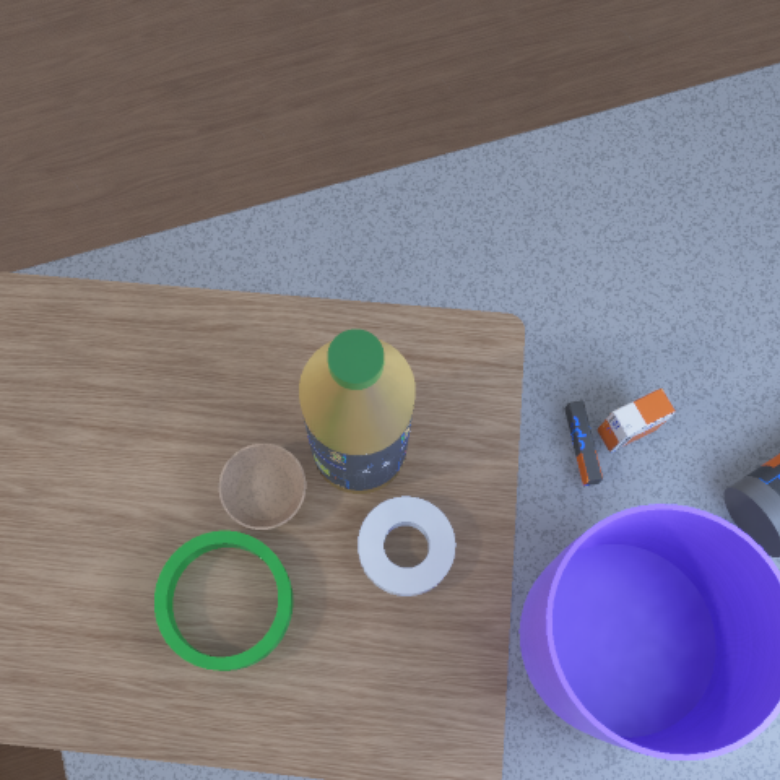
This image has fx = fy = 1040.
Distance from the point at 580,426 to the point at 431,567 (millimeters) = 146
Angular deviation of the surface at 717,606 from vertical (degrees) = 3
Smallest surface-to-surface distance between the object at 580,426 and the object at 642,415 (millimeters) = 8
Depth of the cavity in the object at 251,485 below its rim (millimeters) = 21
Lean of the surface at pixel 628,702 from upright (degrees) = 90
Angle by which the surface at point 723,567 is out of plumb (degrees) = 2
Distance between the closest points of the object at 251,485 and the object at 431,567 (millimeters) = 44
